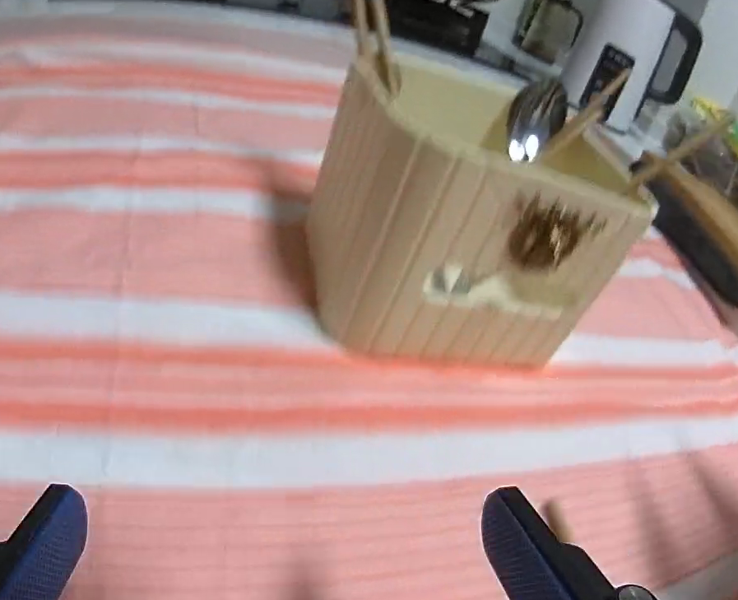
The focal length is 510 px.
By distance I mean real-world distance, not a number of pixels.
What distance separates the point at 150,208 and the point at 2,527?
21.6 centimetres

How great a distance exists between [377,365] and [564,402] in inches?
4.94

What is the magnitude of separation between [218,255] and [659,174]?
57.8 centimetres

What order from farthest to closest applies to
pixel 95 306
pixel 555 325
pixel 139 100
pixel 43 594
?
1. pixel 139 100
2. pixel 555 325
3. pixel 95 306
4. pixel 43 594

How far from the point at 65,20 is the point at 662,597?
2.404ft

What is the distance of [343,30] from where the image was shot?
60.4 centimetres

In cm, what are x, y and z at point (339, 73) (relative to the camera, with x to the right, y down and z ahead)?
(-2.6, -26.4, 55.1)

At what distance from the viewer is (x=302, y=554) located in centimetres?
17.9

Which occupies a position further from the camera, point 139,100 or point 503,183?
point 139,100

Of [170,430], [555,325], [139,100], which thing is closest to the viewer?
[170,430]

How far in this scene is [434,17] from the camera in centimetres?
79.0

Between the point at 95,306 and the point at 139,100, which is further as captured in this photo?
the point at 139,100

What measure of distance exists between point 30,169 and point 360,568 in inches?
13.07

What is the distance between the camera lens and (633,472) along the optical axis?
27.4cm

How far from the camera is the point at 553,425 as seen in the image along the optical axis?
278mm

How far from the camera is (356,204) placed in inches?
9.19

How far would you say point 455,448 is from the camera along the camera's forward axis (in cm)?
24.3

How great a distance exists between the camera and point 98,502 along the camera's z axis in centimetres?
16.4

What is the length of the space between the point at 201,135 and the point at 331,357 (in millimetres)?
241

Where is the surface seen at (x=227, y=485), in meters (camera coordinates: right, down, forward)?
(-0.056, 0.075, 0.190)

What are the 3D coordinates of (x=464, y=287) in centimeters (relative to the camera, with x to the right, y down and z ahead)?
(4.6, -0.6, 24.3)

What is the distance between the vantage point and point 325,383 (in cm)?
24.6

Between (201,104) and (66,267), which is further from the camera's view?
(201,104)
